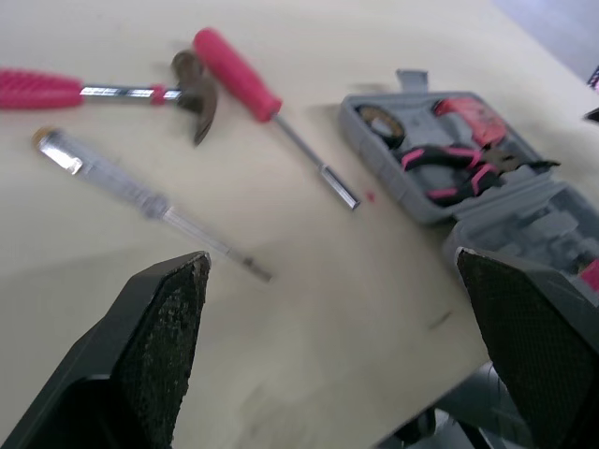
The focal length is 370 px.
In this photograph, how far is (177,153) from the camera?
0.624 feet

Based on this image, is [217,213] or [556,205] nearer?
[217,213]

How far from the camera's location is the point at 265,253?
178 millimetres

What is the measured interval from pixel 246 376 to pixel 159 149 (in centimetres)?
11.9

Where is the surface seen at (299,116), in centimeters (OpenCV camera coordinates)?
(-0.3, -7.5, 25.3)

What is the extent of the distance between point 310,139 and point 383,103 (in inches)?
3.53

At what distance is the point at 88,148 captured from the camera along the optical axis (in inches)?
6.71

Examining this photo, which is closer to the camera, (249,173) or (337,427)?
(337,427)

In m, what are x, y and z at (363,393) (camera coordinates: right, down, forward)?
(0.026, 0.072, 0.158)

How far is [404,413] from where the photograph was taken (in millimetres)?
161

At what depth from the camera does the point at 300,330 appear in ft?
0.535

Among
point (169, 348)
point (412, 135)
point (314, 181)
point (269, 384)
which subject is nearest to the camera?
point (169, 348)

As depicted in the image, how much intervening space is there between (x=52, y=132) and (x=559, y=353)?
187 mm

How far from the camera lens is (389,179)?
244mm

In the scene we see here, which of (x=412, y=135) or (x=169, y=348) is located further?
(x=412, y=135)

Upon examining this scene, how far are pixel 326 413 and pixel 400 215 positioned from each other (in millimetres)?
131

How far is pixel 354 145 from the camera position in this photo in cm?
25.7

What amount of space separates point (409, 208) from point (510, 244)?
78 millimetres

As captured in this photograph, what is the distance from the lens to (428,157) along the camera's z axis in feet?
0.882

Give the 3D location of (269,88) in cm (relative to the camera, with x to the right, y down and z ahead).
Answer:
(-2.4, -9.7, 25.8)

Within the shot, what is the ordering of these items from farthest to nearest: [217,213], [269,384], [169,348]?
[217,213]
[269,384]
[169,348]

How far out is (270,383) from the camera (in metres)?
0.145

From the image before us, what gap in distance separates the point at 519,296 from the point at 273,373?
101 mm
